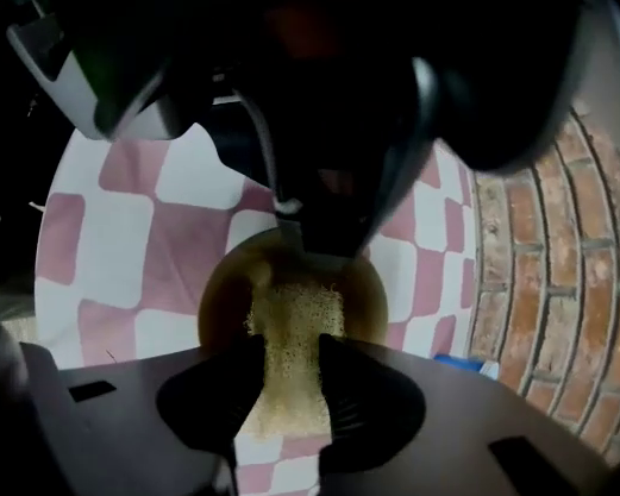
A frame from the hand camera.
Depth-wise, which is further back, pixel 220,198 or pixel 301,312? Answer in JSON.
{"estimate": "pixel 220,198"}
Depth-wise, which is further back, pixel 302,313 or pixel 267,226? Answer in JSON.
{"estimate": "pixel 267,226"}
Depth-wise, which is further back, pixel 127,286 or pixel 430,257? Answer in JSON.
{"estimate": "pixel 430,257"}
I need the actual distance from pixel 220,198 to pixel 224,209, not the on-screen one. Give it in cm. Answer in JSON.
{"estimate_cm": 1.1}
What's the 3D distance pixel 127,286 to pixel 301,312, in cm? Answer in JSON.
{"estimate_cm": 14.3}
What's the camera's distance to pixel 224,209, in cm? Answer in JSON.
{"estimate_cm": 13.6}
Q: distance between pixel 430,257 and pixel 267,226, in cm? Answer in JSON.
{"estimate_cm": 21.2}
